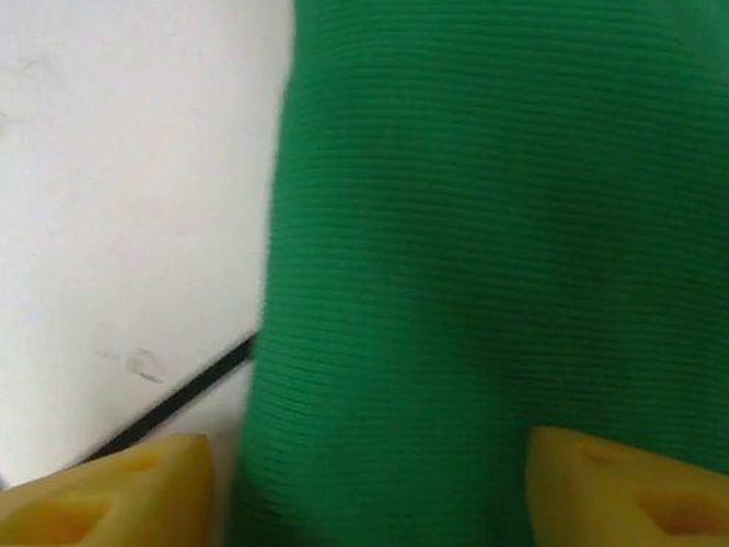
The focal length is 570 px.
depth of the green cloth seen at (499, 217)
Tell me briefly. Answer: About 3.6 inches.
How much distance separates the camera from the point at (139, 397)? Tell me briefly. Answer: Maybe 3.9 inches.
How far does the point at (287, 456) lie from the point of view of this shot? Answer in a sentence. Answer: The point at (287, 456) sits about 3.5 inches away.
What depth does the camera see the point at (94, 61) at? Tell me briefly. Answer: About 4.3 inches from the camera.
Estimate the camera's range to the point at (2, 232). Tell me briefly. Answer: About 3.9 inches from the camera.
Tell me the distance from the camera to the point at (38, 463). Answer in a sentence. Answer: It's 3.7 inches away.
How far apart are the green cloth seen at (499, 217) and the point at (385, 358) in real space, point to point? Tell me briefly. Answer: 1.1 inches
